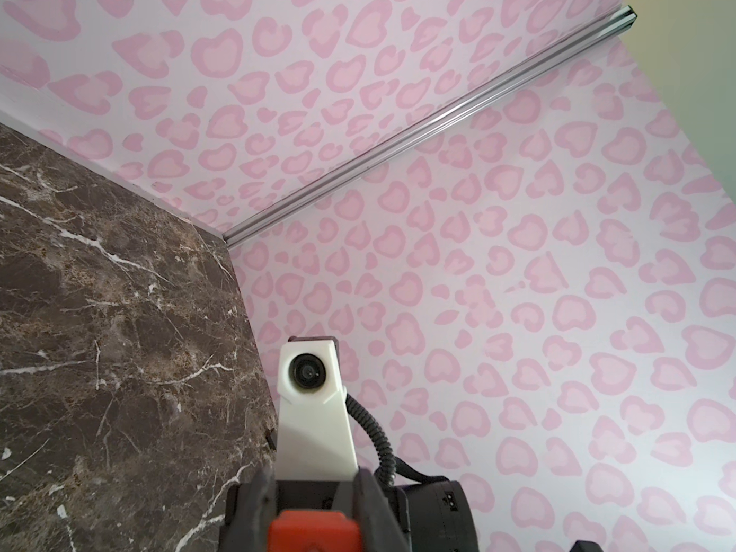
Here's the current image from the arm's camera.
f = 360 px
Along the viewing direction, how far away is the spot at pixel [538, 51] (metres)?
Depth: 0.814 metres.
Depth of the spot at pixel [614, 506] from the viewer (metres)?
It's 0.700 metres away.
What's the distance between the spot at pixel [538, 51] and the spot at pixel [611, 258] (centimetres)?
They're about 42.0 centimetres apart.
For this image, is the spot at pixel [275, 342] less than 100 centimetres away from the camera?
Yes.
